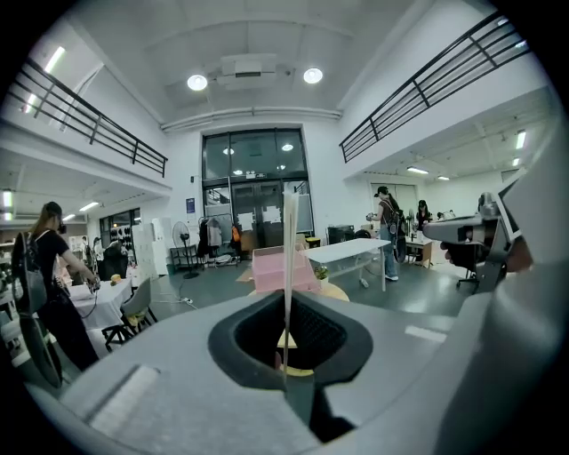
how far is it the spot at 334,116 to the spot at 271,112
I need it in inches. 86.5 inches.
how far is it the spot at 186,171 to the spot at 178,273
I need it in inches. 113.5 inches.
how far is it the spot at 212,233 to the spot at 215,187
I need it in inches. 55.0 inches.
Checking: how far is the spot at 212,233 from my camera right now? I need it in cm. 331.1 centimetres.
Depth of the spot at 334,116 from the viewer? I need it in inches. 147.6 inches.
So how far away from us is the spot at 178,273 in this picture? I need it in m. 2.971 metres.
